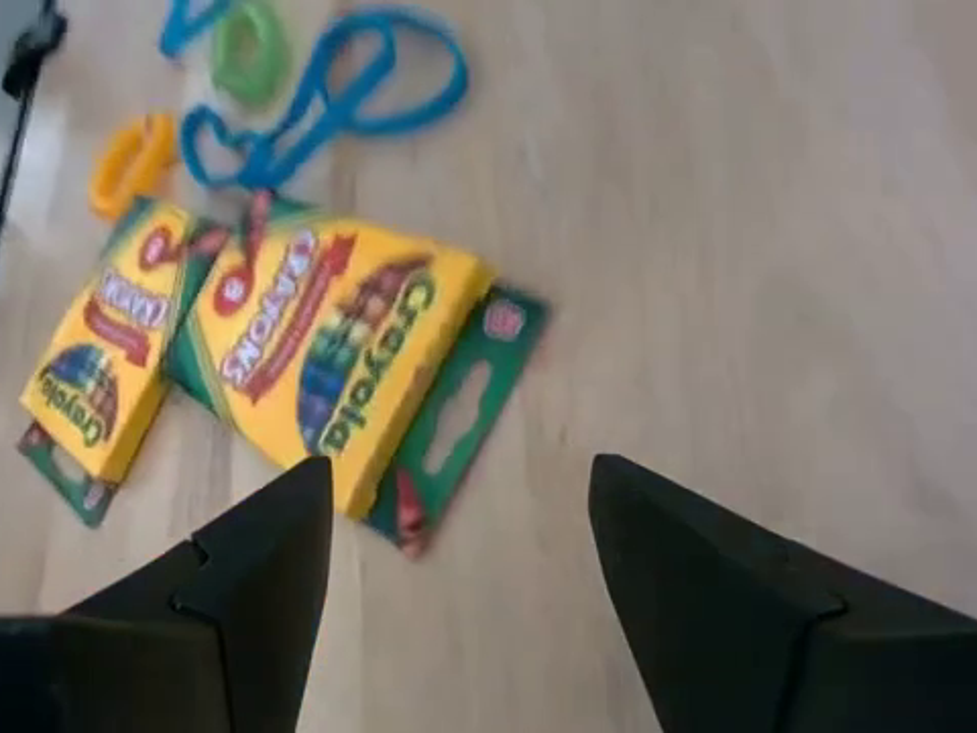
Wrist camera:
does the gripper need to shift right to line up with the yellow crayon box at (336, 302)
No
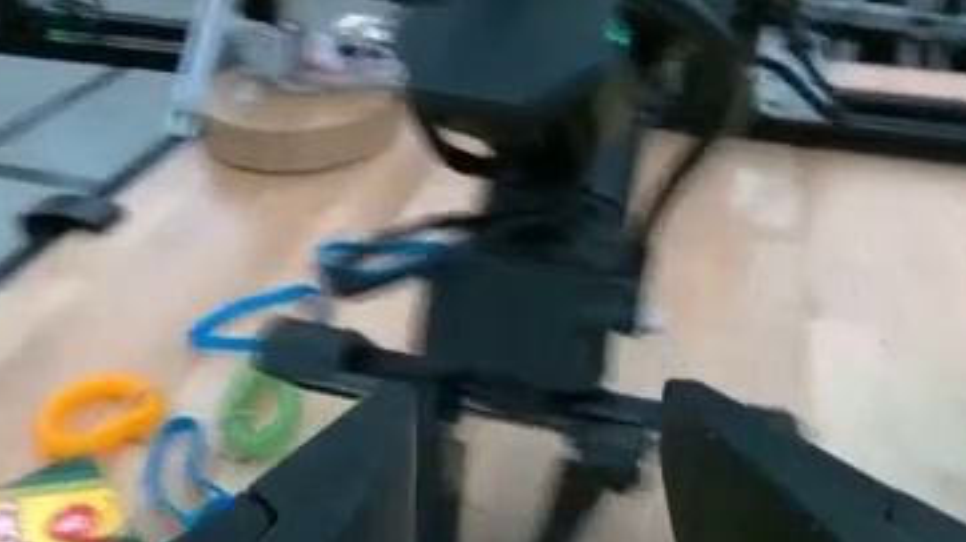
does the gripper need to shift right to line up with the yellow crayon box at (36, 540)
No
